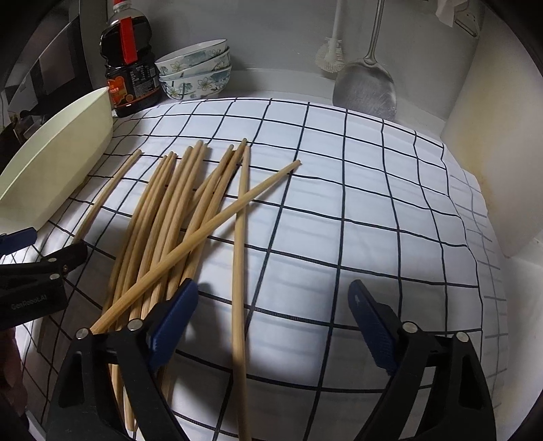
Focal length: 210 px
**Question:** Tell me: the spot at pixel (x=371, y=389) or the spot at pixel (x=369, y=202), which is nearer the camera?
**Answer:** The spot at pixel (x=371, y=389).

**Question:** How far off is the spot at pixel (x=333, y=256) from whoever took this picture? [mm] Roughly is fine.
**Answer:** 134 mm.

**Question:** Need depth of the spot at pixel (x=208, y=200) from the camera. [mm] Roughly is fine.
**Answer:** 151 mm.

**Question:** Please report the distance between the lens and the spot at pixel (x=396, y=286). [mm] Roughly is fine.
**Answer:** 121 mm.

